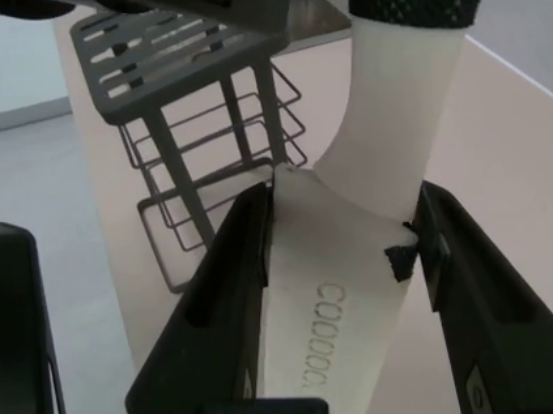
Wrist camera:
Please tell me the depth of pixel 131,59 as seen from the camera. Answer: About 9.9 in
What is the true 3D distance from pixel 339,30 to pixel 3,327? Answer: About 19.0 in
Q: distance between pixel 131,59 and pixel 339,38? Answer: About 14.0 in
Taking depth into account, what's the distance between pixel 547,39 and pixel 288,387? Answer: About 21.0 in
